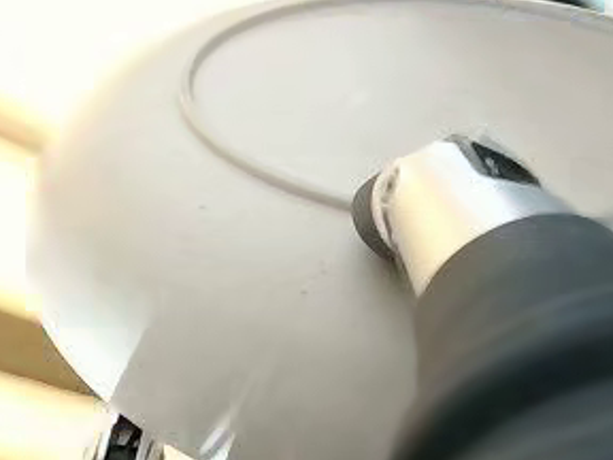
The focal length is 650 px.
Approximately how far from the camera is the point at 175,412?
10.0 centimetres

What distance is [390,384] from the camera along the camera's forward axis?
0.319 feet

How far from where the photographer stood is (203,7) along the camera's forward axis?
411mm

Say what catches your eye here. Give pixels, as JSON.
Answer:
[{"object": "plate", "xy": [256, 196]}]

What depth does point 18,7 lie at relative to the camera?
1.244 ft
